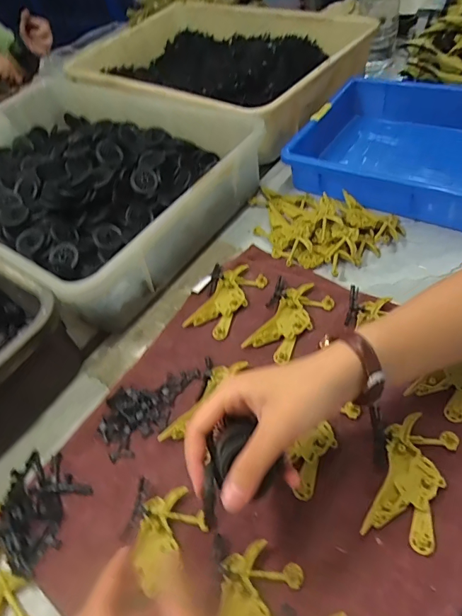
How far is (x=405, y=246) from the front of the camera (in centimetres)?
49.9

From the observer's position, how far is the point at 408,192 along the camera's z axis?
1.630 feet

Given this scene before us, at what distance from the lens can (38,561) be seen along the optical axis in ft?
1.105

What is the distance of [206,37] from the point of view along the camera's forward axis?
90.0 centimetres

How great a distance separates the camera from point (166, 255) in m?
0.505

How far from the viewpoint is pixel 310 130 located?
24.10 inches

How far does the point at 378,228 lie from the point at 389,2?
0.473m

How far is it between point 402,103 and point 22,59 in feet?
3.069

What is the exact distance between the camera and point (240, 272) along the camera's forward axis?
495 millimetres

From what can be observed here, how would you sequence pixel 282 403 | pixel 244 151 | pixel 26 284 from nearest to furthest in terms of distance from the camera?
pixel 282 403 < pixel 26 284 < pixel 244 151

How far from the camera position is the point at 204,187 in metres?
0.473

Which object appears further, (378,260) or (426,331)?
(378,260)

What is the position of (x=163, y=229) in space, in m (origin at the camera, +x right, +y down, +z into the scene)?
(-0.075, -0.087, 0.455)

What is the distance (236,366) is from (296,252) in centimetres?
17.8

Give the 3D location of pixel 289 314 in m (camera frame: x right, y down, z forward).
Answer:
(0.064, 0.007, 0.448)

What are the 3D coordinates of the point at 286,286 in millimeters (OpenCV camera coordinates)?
(65, -25, 476)

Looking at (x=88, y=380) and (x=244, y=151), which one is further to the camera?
(x=244, y=151)

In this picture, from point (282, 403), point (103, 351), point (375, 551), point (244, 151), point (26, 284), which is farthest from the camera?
point (244, 151)

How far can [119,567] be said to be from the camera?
241 millimetres

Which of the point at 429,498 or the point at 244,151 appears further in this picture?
the point at 244,151

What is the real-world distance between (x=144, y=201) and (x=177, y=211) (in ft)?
0.378

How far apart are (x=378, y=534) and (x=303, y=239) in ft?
1.041

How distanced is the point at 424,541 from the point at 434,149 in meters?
0.567
